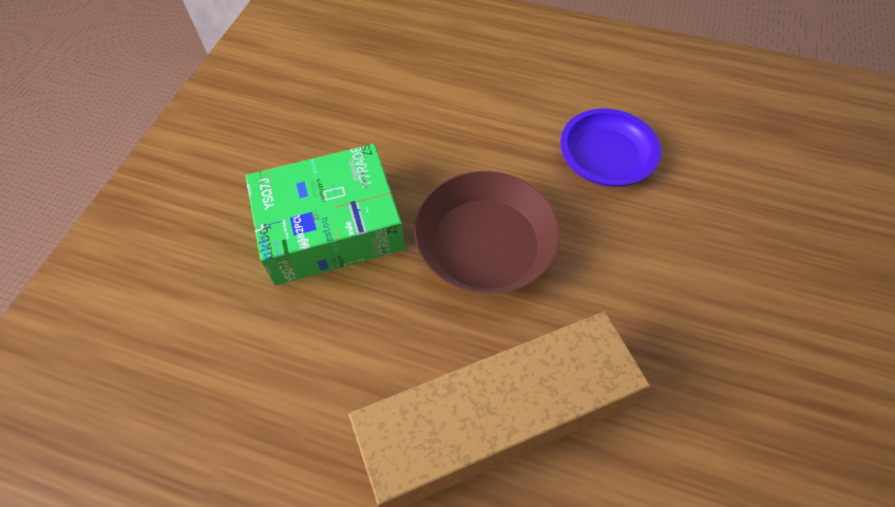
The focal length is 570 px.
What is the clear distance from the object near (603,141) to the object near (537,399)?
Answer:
11.1 cm
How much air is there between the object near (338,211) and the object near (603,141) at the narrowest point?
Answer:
12.6 cm
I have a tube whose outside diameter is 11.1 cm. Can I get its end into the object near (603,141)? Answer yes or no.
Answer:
no
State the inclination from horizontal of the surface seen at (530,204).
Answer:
57°
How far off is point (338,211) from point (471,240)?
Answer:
8.7 cm
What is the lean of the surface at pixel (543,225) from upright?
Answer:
33°
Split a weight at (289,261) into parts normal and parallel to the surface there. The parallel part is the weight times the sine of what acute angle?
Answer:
90°
